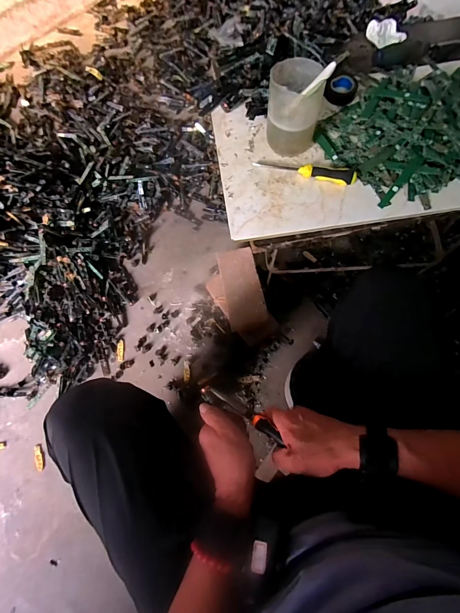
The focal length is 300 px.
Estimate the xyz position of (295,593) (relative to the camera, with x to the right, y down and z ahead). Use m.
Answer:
(0.059, 0.255, 0.271)

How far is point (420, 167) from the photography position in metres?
0.454

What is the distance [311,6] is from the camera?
1.079 meters

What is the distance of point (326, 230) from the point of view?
17.99 inches

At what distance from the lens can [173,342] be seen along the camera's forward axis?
84.6 centimetres

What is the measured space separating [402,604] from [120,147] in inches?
46.50

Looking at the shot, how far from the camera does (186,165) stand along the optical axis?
984 millimetres

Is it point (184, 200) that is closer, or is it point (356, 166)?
point (356, 166)

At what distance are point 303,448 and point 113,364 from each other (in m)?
0.625

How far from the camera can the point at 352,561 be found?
0.889 feet

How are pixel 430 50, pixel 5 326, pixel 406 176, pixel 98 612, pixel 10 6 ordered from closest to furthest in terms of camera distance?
pixel 406 176 → pixel 430 50 → pixel 98 612 → pixel 5 326 → pixel 10 6

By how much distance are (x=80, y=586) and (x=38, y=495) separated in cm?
21.9

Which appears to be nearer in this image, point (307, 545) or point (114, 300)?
point (307, 545)

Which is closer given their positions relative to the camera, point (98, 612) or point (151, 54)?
point (98, 612)

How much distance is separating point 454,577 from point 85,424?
38.4cm

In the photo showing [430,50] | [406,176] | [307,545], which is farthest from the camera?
[430,50]

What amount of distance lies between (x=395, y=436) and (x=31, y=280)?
3.059 ft

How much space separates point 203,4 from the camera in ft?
3.823

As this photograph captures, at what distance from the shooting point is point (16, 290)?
86.9cm

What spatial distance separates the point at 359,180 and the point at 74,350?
77.4 cm

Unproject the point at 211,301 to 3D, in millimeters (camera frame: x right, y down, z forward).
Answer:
(-53, -15, 865)

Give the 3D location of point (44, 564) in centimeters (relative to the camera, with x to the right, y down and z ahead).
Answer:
(-41.7, 58.2, 68.5)

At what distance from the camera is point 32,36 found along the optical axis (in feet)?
3.706
